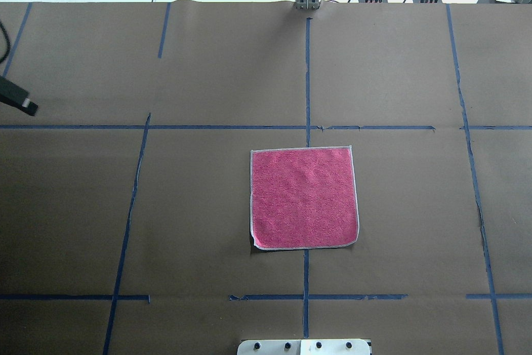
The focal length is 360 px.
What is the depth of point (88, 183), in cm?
83.8
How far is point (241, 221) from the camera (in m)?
0.814
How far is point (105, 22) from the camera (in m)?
1.011
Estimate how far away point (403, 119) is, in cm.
90.6
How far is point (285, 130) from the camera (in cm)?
89.3
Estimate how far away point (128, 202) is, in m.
0.824
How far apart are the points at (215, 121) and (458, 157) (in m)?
0.604
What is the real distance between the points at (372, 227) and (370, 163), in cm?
15.3
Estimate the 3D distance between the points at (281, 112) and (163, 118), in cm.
29.5
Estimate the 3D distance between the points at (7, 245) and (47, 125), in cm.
29.5
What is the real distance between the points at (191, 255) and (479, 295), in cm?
62.4
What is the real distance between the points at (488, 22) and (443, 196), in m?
0.550
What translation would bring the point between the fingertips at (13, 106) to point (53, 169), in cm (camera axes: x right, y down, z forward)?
-8.1, 11.3, 20.9
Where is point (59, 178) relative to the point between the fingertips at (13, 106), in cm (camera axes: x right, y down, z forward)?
-6.2, 13.5, 20.4
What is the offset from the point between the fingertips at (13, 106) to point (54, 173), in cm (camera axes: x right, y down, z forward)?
-7.8, 12.1, 20.8
